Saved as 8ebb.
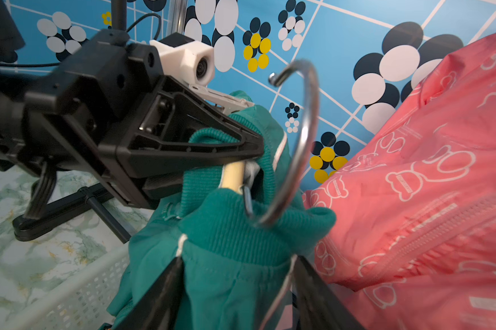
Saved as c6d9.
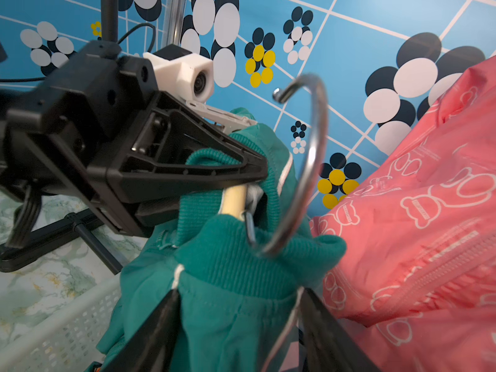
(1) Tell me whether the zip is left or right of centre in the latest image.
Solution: right
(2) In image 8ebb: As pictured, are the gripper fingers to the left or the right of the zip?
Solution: left
